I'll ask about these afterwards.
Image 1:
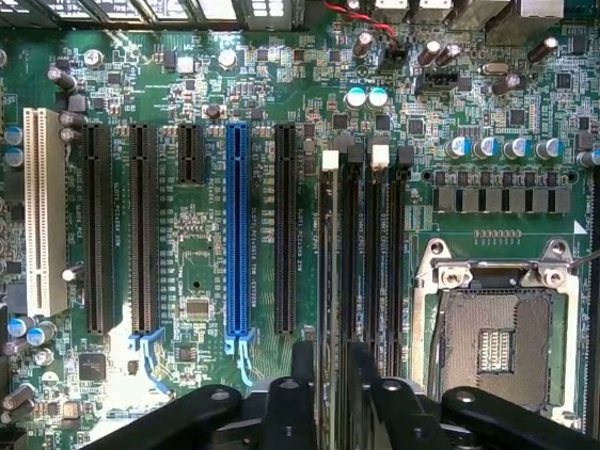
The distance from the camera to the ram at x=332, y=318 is 18.8 centimeters.
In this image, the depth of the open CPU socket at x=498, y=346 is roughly 18.9 centimeters.
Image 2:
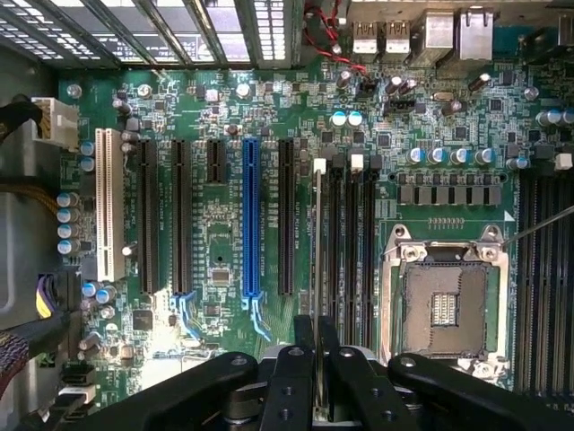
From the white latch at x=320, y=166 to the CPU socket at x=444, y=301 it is 11.1 centimeters.
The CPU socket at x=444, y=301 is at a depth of 21.1 centimeters.
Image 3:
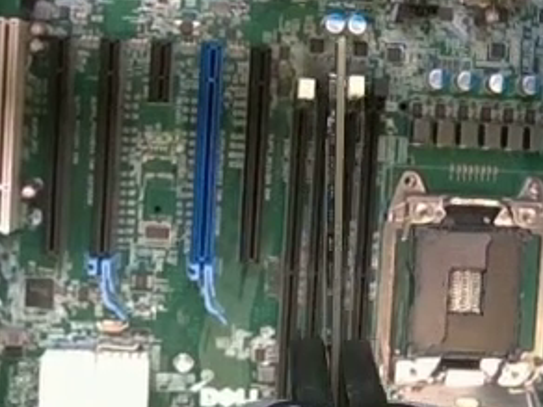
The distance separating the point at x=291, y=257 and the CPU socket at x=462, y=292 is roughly 7.7 centimeters.
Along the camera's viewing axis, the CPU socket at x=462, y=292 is 32.4 centimeters out.
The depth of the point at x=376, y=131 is 30.9 centimeters.
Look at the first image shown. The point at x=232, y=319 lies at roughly 18.1 centimeters from the camera.
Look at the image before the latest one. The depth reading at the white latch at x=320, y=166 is 19.1 centimeters.
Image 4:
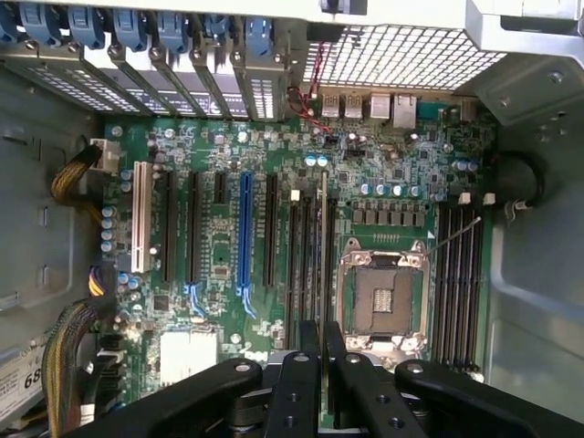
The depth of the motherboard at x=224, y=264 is 29.5 centimeters.
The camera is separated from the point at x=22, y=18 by 16.2 centimeters.
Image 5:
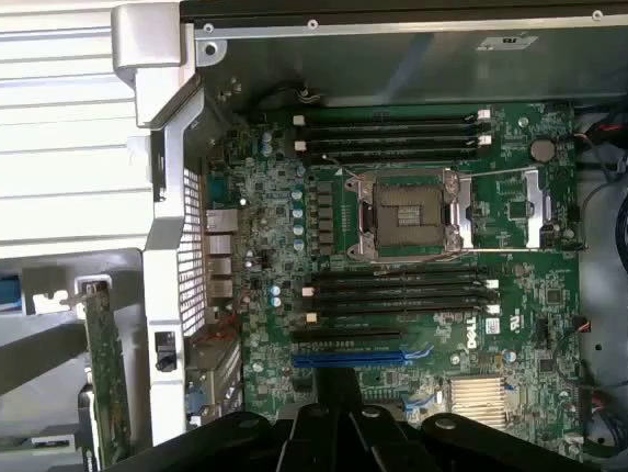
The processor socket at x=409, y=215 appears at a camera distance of 35.8 centimeters.
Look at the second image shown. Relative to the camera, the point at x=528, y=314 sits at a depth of 20.8 centimeters.
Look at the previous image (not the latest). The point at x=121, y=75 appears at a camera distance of 20.0 centimeters.
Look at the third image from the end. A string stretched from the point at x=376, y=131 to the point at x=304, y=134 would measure 3.1 centimeters.
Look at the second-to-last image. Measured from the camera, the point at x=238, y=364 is 10.1 centimeters away.
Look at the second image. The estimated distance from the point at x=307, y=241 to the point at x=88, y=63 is 16.2 centimeters.
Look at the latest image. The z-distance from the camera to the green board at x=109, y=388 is 31.4 centimeters.
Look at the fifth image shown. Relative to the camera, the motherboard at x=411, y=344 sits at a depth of 35.9 centimeters.
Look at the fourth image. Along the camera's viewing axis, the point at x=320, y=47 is 19.7 centimeters out.
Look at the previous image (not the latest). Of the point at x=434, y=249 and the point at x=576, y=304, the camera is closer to the point at x=576, y=304.
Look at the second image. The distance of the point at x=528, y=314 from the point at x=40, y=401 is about 29.3 centimeters.
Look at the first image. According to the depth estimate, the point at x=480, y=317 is 18.8 centimeters from the camera.
